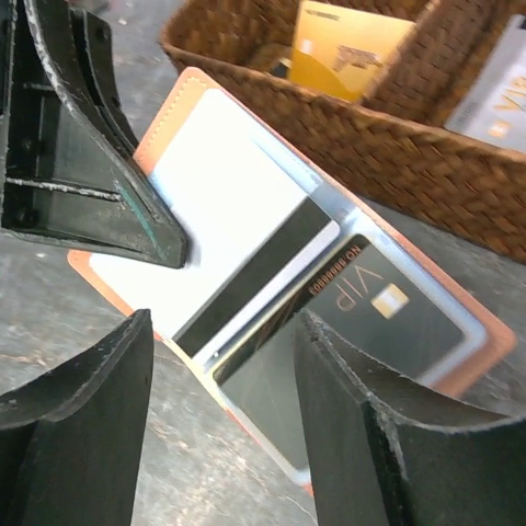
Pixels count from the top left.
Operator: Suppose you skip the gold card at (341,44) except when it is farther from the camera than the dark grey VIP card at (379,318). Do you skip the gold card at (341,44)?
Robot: No
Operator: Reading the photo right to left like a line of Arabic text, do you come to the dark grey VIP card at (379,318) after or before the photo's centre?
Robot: Before
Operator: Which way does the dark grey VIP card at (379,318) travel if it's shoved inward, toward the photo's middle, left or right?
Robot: Left
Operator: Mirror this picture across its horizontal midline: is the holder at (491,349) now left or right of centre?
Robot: Right
